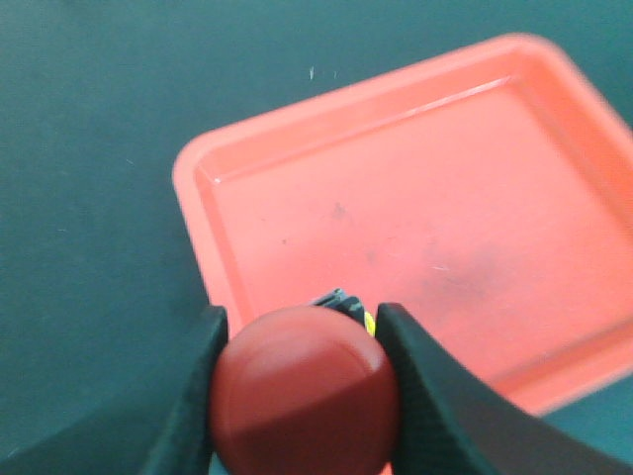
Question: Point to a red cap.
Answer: [306, 392]

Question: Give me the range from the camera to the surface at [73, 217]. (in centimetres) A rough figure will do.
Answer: 39 cm

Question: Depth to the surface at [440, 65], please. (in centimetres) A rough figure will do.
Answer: 41 cm

